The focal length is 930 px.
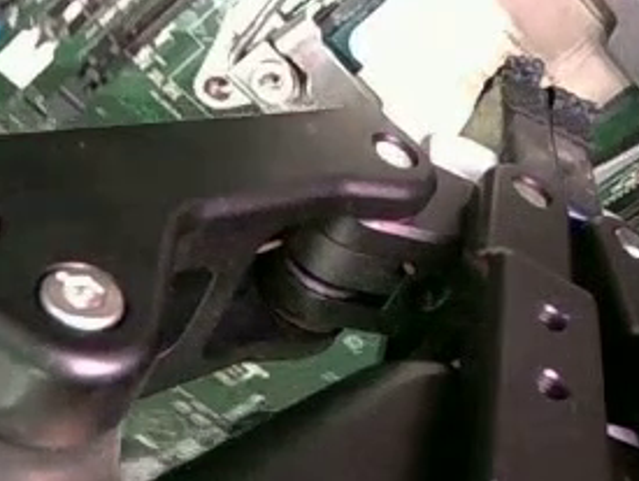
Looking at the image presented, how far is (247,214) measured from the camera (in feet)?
0.310

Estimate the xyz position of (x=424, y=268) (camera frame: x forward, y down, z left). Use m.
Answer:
(0.112, 0.003, -0.013)

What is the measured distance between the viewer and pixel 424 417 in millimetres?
82

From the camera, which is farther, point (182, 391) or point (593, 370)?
point (182, 391)

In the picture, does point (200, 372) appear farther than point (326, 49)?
No

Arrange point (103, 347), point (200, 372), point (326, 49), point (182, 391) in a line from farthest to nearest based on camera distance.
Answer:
point (182, 391), point (326, 49), point (200, 372), point (103, 347)

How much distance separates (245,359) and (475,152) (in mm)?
49

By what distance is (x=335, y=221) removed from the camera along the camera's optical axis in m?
0.106

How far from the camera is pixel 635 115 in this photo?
17.6cm

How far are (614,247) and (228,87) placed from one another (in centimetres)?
9.8

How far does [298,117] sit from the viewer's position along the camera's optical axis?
110 millimetres

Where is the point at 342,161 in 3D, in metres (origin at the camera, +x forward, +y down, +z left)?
(0.106, -0.009, -0.003)

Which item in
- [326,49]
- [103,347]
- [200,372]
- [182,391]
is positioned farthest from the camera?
[182,391]

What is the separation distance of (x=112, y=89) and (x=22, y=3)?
0.027 m

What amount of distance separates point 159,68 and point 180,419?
100 millimetres

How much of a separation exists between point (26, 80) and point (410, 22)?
7.0 cm

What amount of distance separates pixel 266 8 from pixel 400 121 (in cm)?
3.3

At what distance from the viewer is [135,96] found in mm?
193

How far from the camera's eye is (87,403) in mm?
72

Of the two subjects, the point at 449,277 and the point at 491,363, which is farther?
the point at 449,277

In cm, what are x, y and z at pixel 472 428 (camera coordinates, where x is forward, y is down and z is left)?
(7.5, 1.5, -1.2)

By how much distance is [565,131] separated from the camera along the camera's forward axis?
0.463ft

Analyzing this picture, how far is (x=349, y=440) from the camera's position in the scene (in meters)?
0.076
